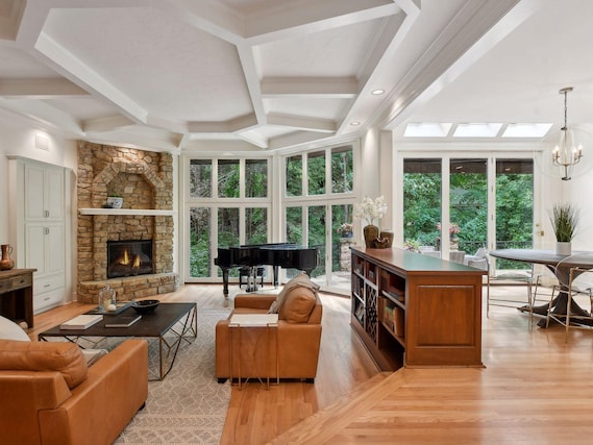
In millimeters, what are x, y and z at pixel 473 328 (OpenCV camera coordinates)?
(1373, 826, 2725)

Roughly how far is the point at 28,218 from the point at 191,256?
10.7 ft

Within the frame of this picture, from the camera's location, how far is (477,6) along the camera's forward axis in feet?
8.73

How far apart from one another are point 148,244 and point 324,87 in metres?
4.89

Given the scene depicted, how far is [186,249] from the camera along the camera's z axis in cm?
779

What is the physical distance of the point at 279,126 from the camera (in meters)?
5.85

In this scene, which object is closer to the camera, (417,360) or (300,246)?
(417,360)

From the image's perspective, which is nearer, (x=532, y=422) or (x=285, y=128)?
(x=532, y=422)

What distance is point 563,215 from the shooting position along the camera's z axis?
162 inches

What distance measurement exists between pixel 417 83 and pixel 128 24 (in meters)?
2.97

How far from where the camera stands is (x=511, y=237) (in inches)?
270

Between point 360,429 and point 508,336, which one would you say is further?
point 508,336

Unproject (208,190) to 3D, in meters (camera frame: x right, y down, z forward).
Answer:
(-2.01, -0.74, 7.90)

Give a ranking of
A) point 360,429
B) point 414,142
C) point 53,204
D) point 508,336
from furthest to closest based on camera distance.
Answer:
point 414,142 → point 53,204 → point 508,336 → point 360,429

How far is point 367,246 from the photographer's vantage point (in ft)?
15.4

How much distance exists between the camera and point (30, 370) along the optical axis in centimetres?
178

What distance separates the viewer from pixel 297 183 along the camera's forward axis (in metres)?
7.55

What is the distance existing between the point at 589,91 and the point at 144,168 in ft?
23.6

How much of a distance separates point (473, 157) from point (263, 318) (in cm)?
572

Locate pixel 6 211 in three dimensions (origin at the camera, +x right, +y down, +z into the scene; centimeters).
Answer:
(-413, -16, 487)

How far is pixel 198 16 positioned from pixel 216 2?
20cm

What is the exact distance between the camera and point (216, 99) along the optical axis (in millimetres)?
4970

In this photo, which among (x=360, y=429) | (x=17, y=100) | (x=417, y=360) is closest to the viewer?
(x=360, y=429)
